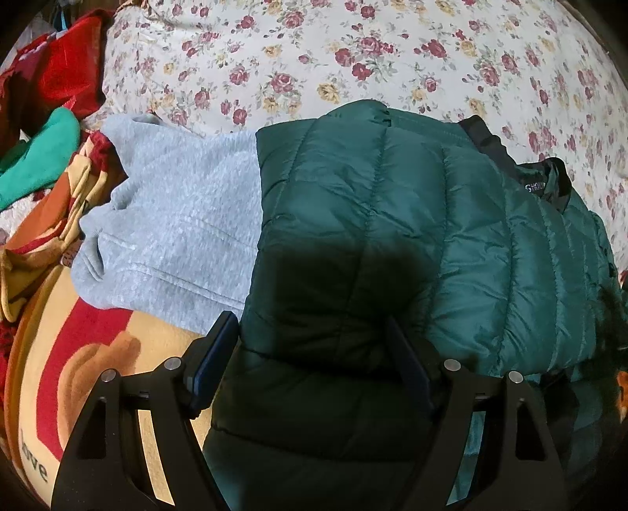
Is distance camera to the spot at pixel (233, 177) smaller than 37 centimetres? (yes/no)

yes

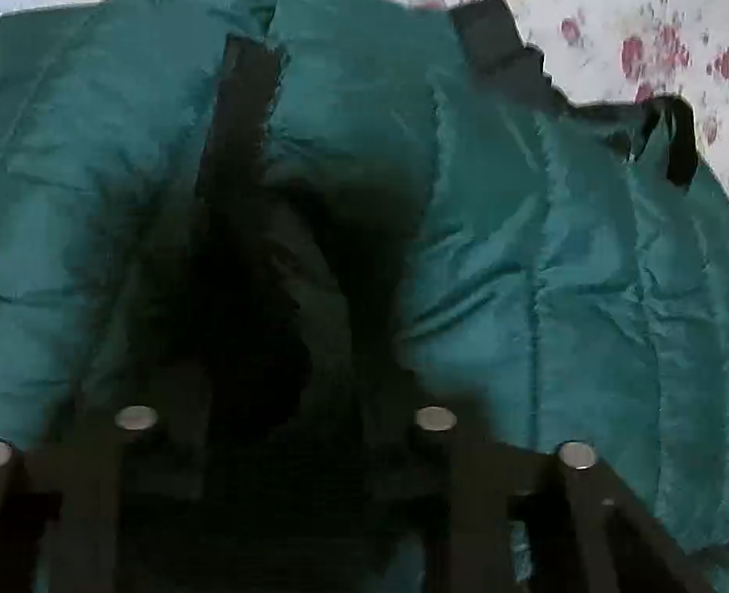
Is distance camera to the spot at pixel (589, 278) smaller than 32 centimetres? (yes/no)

yes

